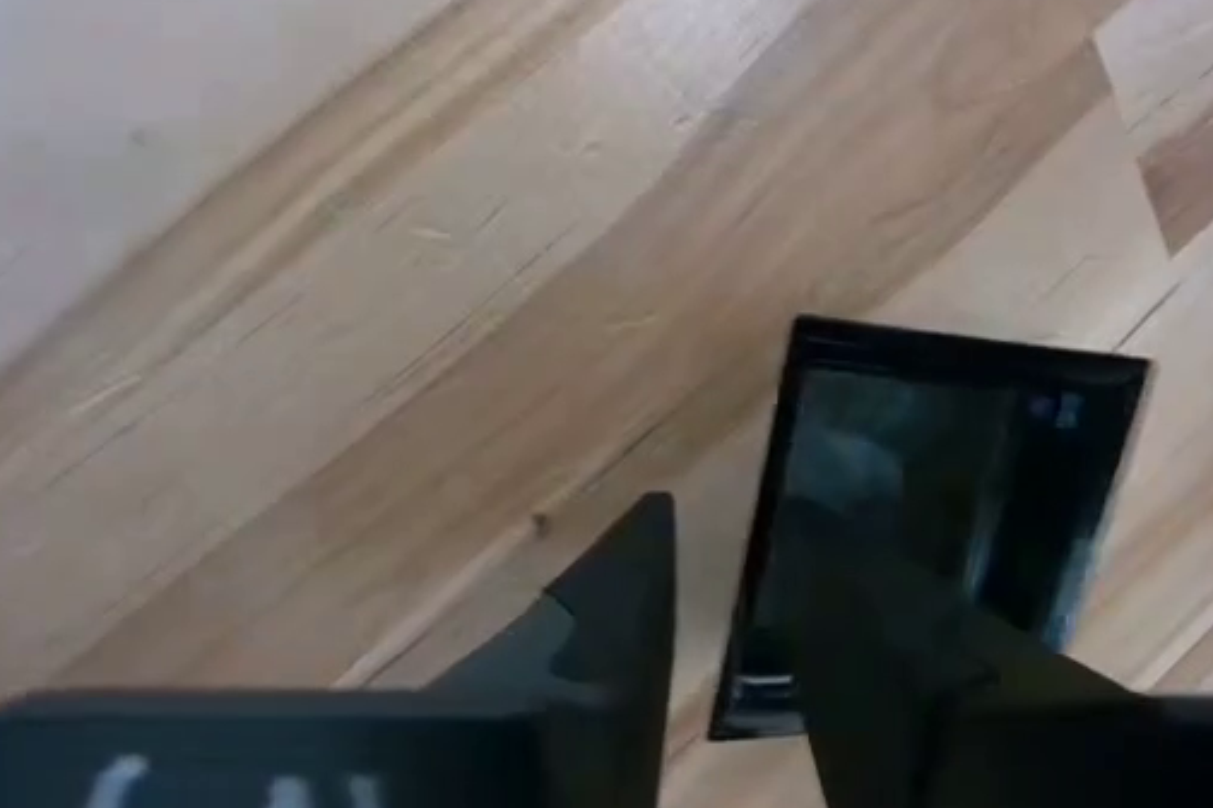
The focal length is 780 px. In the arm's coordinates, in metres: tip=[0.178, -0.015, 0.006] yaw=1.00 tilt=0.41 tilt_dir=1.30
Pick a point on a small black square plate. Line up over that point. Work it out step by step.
Small black square plate: pixel (932, 513)
Spot straight below the gripper: (725, 525)
Error right in the picture ≈ 0.029 m
Error up in the picture ≈ 0.001 m
Picture right, in the arm's axes = (cos(yaw), sin(yaw)) = (cos(1.00), sin(1.00)) = (0.540, 0.841)
Picture up, in the arm's axes = (-sin(yaw), cos(yaw)) = (-0.841, 0.540)
Move = error right * picture right + error up * picture up = 0.029 * (0.540, 0.841) + 0.001 * (-0.841, 0.540) = (0.015, 0.025) m
Target = tip + move = (0.178, -0.015) + (0.015, 0.025) = (0.193, 0.010) m
Length of the move = sqrt(0.015^2 + 0.025^2) = 0.029 m
Lined up before moving (within 0.02 m)? 0.029 >= 0.02, so no
